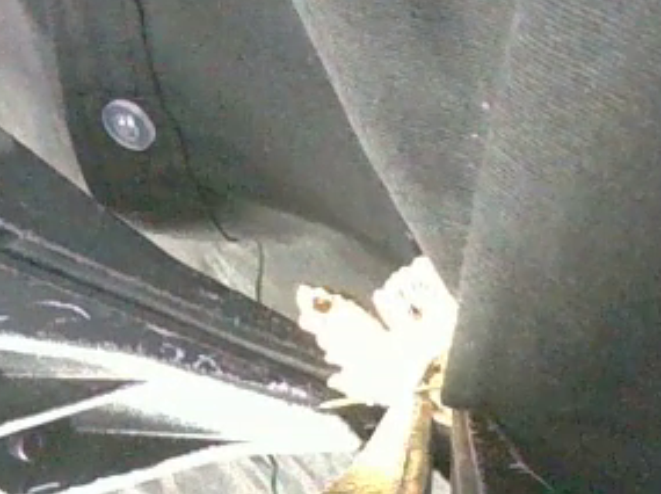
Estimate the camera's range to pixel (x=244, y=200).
about 207 mm

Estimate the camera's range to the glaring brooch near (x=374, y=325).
about 159 mm

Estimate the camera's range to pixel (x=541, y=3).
about 89 mm

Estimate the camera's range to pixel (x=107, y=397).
about 164 mm

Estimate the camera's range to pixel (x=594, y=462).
about 120 mm

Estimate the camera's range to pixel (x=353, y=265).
about 189 mm

